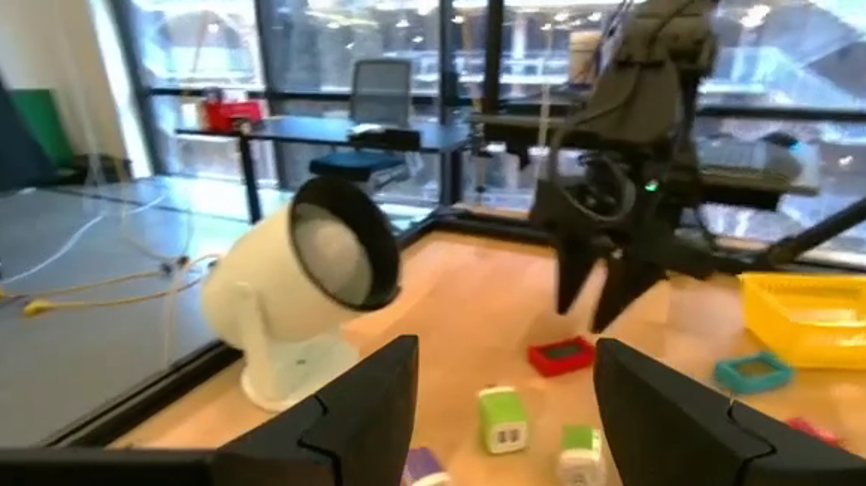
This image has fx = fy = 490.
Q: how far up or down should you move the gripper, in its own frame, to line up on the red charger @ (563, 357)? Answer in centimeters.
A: The gripper should go 17.7 centimeters down.
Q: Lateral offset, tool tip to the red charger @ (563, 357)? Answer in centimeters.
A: About 8.8 centimeters to the right.
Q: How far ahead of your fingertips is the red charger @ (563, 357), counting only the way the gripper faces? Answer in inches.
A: Roughly 12.2 inches ahead of the tips.
